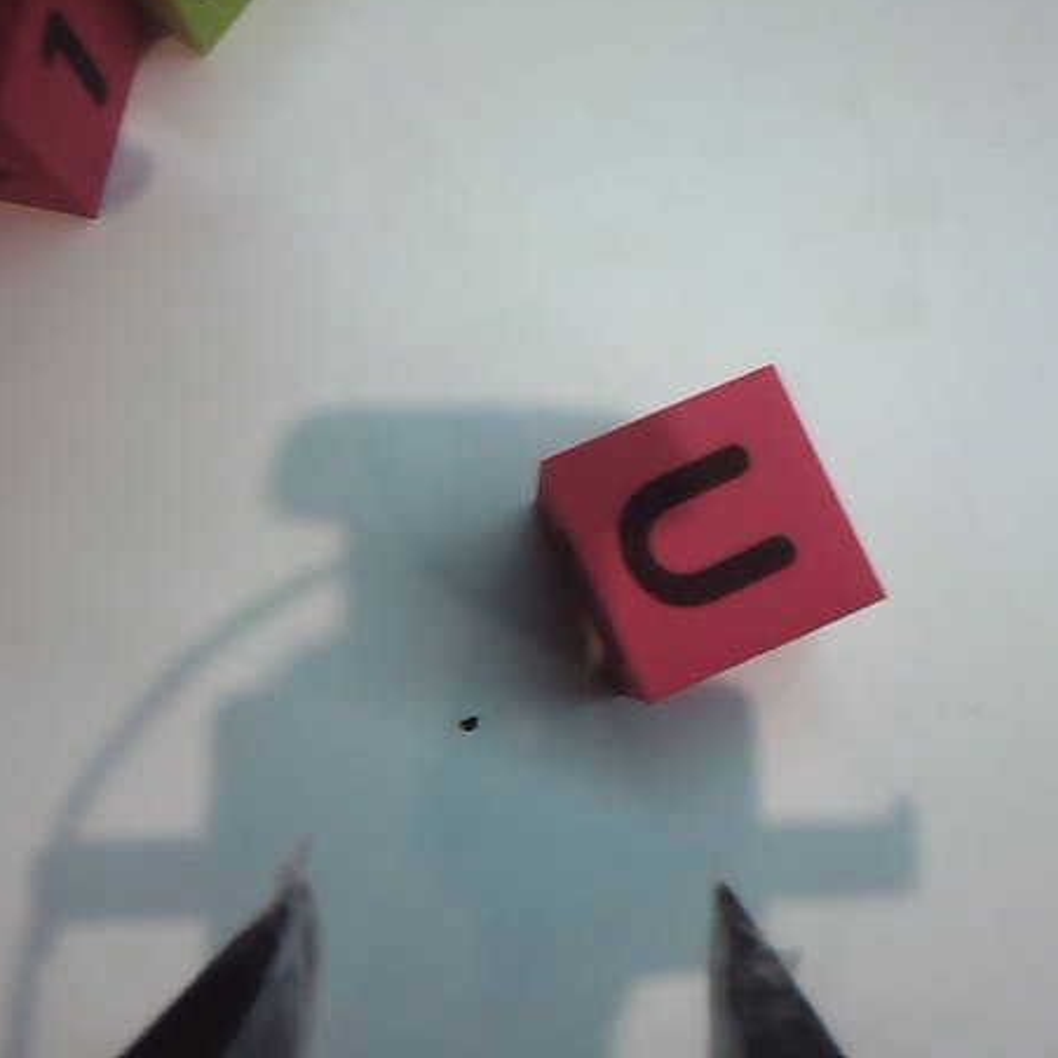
Let's figure out how wide the red block near (704, 531) is. No need to be exact.
5 cm.
Need depth of the red block near (704, 531) from the camera. No need to be exact.
20 cm.
